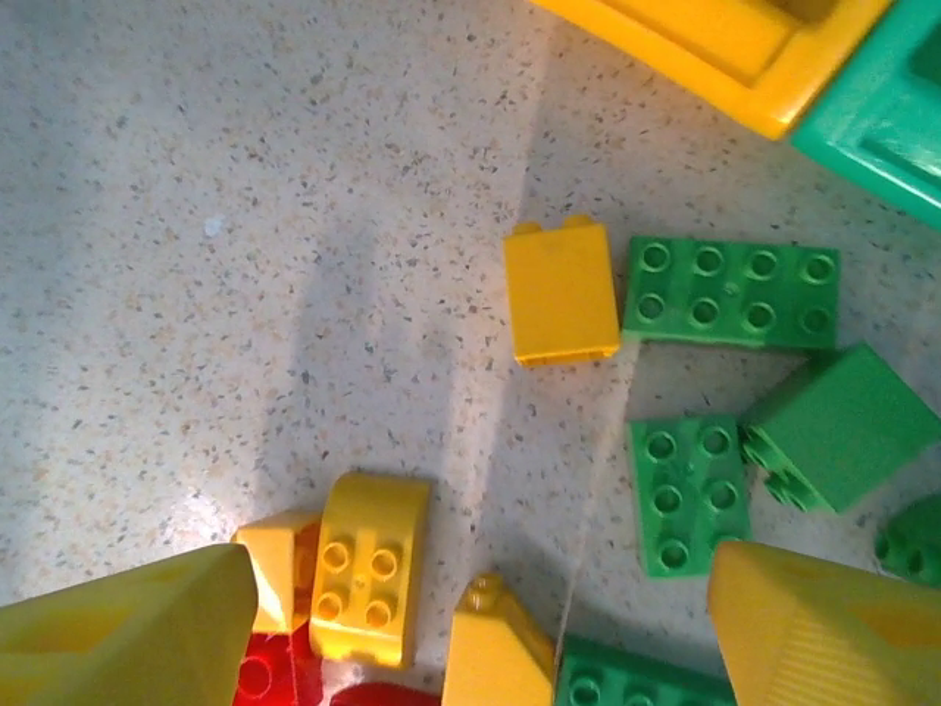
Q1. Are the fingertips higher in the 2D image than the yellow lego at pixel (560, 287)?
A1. Nope.

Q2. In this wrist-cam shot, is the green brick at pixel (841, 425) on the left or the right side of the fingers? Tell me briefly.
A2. Should be right.

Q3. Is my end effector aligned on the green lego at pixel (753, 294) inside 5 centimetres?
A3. Nope.

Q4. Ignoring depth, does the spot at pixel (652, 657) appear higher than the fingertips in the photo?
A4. Nope.

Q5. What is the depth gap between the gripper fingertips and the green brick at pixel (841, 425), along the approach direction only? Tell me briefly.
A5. Roughly 6.6 centimetres.

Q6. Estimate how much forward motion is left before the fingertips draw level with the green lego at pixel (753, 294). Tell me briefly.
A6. The green lego at pixel (753, 294) is 10.0 centimetres ahead.

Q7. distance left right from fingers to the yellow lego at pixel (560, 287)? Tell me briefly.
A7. 2.5 centimetres right, more or less.

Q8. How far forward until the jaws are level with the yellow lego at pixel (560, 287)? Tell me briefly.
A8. Around 9.7 centimetres forward.

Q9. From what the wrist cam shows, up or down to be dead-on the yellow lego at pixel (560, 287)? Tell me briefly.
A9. Up from the camera's view.

